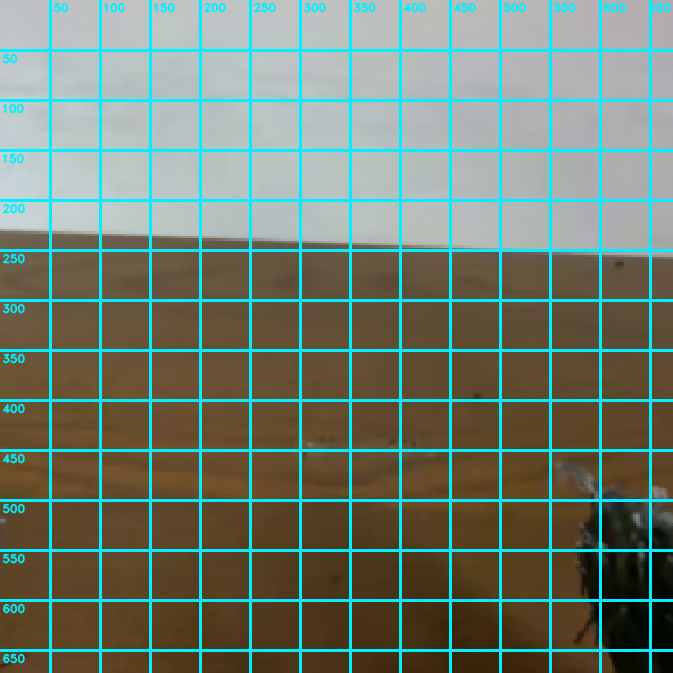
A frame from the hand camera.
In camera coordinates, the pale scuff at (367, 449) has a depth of 35.9cm.
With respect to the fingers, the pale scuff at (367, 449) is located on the right.
